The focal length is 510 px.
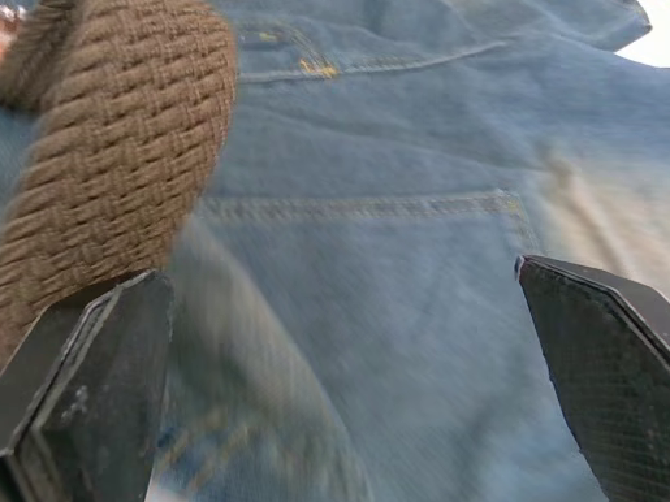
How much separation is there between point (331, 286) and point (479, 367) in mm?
66

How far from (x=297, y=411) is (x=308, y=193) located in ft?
0.322

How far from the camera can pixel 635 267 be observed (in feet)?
0.826

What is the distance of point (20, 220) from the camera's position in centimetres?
8.1

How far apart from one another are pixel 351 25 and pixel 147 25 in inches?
9.01

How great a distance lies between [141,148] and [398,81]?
0.214 m

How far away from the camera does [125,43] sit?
8.9cm

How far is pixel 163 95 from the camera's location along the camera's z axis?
92 millimetres

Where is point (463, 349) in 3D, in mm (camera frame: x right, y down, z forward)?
(51, 39, 206)

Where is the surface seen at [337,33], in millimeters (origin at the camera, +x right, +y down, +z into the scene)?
(1, -125, 288)

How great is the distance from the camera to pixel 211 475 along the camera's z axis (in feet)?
0.483

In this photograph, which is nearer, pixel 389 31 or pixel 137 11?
pixel 137 11

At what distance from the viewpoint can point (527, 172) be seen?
0.266m

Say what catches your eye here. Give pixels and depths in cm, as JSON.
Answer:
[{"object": "woven strap", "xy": [102, 147], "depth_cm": 8.4}]

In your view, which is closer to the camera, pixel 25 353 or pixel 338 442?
pixel 25 353

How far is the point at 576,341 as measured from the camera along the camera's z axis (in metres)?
0.086

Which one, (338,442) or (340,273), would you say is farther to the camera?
(340,273)

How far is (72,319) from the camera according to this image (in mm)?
69
